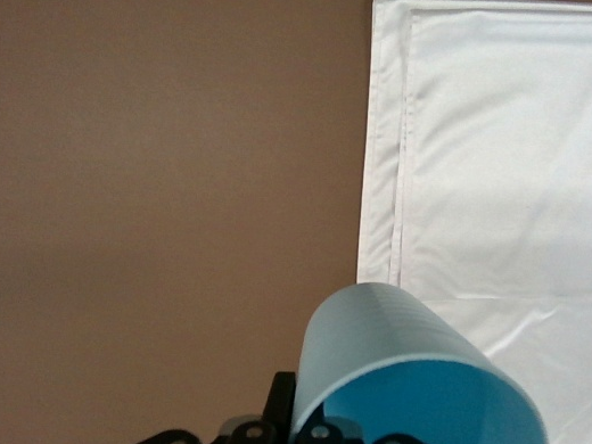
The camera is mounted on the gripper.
Who is nearer to the camera, the cloth at (551, 172) or the blue cup at (414, 399)?
Options: the blue cup | the cloth
the blue cup
How far into the scene is the spot at pixel (368, 442), counting from the camera?
Options: 7.7 cm | 14.9 cm
14.9 cm
what is distance of the spot at pixel (124, 383) to the camera
Options: 247.3 cm | 121.3 cm | 59.4 cm | 29.1 cm
59.4 cm
From where this photo was taken, how far away is the spot at pixel (321, 419)?
Options: 12.3 cm | 18.3 cm
12.3 cm
